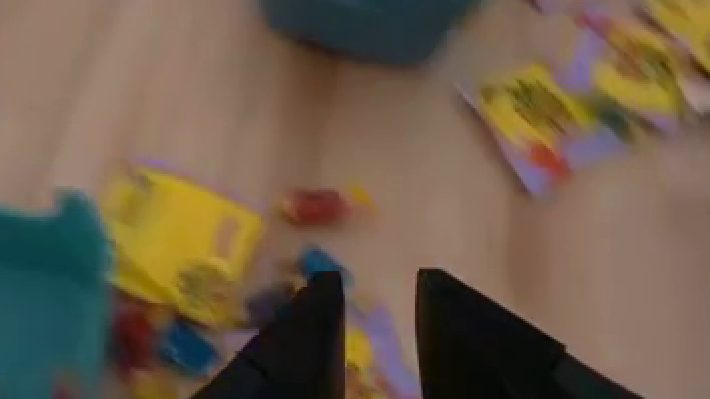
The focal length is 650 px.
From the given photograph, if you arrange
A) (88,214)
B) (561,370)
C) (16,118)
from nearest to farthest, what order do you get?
(561,370)
(88,214)
(16,118)

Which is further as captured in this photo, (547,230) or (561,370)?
(547,230)

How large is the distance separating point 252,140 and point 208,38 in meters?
0.076

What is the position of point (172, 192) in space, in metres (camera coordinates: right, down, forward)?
(-0.095, -0.004, 0.328)

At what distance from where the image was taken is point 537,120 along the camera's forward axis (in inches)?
15.44

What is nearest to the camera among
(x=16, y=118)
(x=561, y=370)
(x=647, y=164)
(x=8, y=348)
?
(x=561, y=370)

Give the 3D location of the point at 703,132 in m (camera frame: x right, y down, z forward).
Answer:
(0.220, -0.043, 0.422)

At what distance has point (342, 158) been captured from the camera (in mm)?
365

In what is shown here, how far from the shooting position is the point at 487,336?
8.0cm

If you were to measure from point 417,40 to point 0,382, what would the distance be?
0.274 m

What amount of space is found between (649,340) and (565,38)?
20.0cm

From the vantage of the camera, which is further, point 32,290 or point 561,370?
point 32,290

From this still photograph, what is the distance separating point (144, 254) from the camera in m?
0.306

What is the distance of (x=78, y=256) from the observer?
0.903 ft

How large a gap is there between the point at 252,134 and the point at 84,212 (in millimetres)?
134

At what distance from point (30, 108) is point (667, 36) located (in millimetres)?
407

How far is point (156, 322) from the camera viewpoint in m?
0.297

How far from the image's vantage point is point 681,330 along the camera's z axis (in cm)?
35.6

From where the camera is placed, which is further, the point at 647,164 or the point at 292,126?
the point at 647,164

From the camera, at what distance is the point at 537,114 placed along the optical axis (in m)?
0.395

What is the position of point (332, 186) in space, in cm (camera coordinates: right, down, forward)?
(-1.3, -0.7, 35.6)

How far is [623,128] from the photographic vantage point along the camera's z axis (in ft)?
1.336

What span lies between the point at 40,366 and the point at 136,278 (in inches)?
2.23
